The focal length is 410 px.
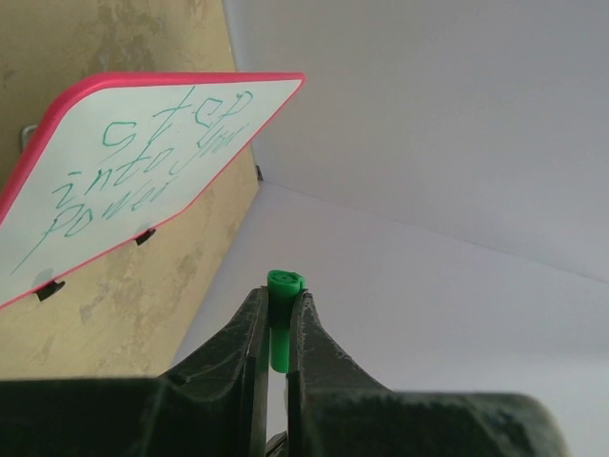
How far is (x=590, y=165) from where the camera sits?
642 millimetres

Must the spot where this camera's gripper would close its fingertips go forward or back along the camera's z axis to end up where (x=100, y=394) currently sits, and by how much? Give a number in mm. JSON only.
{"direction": "back", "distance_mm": 116}

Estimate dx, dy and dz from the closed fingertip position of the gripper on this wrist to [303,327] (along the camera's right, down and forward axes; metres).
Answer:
(0.008, 0.000, -0.044)

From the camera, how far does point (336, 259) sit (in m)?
0.953

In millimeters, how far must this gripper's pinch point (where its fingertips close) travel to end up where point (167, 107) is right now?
186

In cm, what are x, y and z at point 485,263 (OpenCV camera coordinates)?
(41.6, 8.0, 93.5)

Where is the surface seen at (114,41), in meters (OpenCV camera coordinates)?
(-0.199, -0.196, 0.426)

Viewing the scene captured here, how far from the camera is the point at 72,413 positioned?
0.031 m

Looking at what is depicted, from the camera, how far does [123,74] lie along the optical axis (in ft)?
0.698

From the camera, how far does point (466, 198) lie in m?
0.820

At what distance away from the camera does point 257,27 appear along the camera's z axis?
2.144 feet

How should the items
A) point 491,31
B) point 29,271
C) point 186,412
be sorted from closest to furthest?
1. point 186,412
2. point 29,271
3. point 491,31

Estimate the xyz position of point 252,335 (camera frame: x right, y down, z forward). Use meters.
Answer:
(-0.013, 0.026, 0.099)

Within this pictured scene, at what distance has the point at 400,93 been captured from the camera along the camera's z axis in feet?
2.177

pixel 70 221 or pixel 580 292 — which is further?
pixel 580 292

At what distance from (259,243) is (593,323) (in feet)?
2.466

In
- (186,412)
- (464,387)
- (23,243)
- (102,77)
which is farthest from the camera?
(464,387)

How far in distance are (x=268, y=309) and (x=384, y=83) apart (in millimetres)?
603

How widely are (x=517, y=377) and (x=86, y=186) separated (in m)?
0.857

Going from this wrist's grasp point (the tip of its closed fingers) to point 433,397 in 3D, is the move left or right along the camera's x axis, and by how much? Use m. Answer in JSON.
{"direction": "right", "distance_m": 0.019}

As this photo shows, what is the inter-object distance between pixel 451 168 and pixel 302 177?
0.352 meters

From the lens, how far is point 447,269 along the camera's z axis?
933mm

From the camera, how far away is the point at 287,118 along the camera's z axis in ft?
2.681

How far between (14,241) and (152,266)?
0.382m

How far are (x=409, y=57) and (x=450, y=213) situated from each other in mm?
389

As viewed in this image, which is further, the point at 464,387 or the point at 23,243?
the point at 464,387

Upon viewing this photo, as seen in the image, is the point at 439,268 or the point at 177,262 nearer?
the point at 177,262
